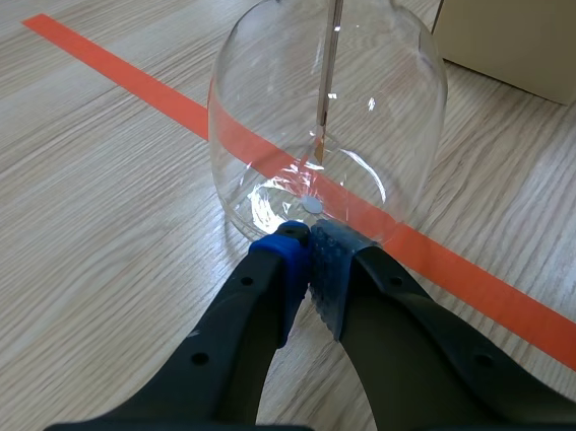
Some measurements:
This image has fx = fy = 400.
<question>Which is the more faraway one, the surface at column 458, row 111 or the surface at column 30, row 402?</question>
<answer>The more distant is the surface at column 458, row 111.</answer>
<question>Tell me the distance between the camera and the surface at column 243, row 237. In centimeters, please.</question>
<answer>Around 18.9 cm.</answer>
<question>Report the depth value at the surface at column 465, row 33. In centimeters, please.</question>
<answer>That's 25.8 cm.</answer>
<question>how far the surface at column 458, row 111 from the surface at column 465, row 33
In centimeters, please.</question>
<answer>About 5.5 cm apart.</answer>
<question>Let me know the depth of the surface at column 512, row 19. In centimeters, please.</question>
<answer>Estimated at 23.8 cm.</answer>
